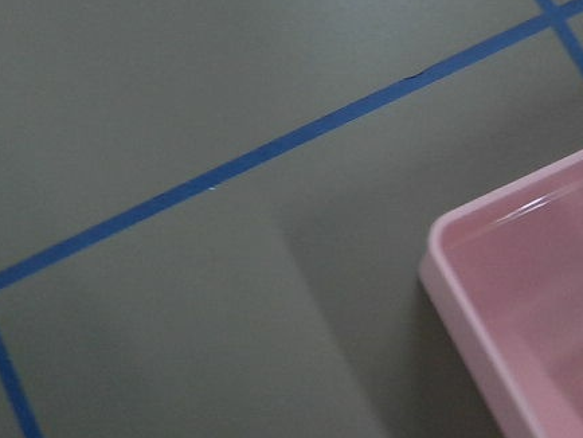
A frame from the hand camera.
### At what distance from the camera does the point at [207, 257] appear? Give it in centimetres. Just the number.
37.8

### Where along the depth axis is the point at [245, 79], counting from the camera? Give it in centimetres. Just the number.
39.7

### Does the point at [418, 405] lie beyond 66 cm of the camera? True or false?
false

### I need to know if the point at [0, 331] is closer than 60 cm to the camera. True or false?
true

